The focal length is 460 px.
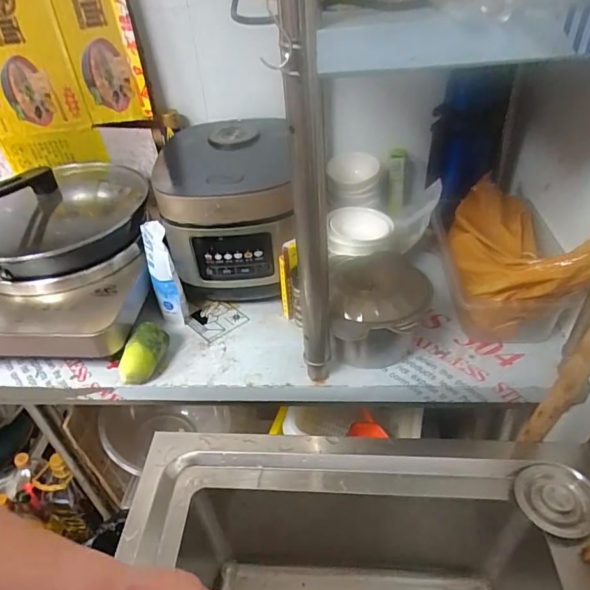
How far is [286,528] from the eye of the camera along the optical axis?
25.55 inches

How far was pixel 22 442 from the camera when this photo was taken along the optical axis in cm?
125.6

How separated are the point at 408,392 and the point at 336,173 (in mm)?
465

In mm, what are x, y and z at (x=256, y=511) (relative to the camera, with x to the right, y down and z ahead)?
(-53, 298, 617)

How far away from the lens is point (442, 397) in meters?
0.676

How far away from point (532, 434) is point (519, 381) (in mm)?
94

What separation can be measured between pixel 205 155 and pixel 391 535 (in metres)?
0.703

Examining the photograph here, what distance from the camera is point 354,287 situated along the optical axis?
0.662 metres

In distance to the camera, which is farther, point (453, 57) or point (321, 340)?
point (321, 340)

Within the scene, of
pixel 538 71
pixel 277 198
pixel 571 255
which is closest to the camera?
pixel 571 255

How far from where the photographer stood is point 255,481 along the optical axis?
0.576 meters

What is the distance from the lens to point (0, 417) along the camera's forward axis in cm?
123.5

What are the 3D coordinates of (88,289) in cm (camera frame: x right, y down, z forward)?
(-34.0, -0.8, 74.9)

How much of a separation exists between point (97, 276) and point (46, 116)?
1.221 ft

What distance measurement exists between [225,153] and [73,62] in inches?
12.77

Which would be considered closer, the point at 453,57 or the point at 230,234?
the point at 453,57

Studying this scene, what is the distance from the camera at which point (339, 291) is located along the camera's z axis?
65.8 centimetres

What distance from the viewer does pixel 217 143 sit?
31.98 inches

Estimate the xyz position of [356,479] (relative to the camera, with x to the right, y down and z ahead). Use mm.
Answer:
(77, 232, 573)

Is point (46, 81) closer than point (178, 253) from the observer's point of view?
No

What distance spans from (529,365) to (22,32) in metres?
1.012

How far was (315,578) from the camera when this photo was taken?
0.696 m

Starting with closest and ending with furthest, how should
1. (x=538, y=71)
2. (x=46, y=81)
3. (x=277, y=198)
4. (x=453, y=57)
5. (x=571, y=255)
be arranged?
(x=453, y=57), (x=571, y=255), (x=277, y=198), (x=538, y=71), (x=46, y=81)
